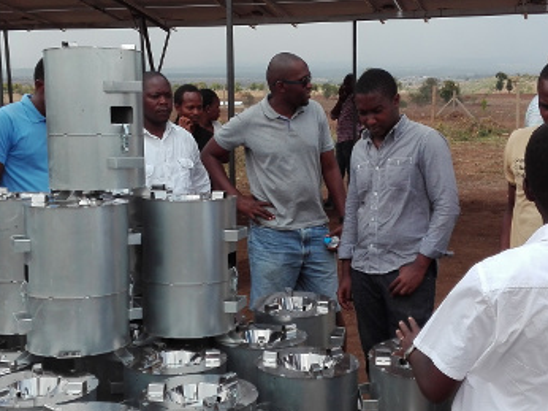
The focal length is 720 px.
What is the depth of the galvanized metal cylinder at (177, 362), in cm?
220.7
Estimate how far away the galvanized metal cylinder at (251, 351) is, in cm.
244.7
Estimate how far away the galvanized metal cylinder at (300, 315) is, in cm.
276.0
